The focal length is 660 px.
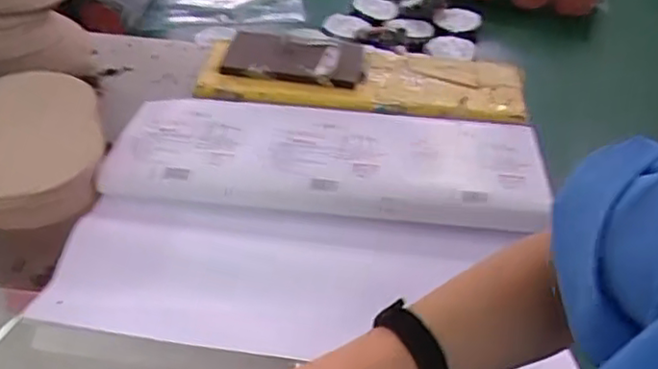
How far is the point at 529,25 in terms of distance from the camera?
2.031 metres

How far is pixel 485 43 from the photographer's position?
203.0cm

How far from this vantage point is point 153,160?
73.6cm

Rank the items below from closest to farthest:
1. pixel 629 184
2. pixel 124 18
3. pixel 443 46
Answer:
1. pixel 629 184
2. pixel 443 46
3. pixel 124 18

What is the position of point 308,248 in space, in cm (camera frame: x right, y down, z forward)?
(-2.1, 6.5, 67.0)

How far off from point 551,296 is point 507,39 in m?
1.692

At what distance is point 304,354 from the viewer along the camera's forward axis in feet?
1.877

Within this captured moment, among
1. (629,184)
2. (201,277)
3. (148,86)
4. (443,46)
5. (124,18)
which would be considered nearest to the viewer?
(629,184)

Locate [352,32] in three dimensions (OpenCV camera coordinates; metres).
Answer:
(0.074, -0.476, 2.059)

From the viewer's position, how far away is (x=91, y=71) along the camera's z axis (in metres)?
0.926

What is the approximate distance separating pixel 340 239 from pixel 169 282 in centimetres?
17.8

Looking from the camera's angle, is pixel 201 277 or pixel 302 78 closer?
pixel 201 277

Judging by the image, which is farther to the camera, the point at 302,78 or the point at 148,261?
the point at 302,78

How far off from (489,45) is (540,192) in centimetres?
143.2

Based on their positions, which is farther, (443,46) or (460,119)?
(443,46)

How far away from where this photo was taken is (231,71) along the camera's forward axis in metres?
0.850

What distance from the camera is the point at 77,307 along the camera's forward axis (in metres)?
0.592

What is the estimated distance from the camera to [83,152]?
69.2 cm

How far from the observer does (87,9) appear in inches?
80.99

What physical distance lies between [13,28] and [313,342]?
1.932 ft

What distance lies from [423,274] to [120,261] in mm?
299

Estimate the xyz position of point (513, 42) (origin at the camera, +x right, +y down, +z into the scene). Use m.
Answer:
(0.567, -0.437, 2.028)

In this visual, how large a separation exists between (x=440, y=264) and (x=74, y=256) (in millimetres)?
362
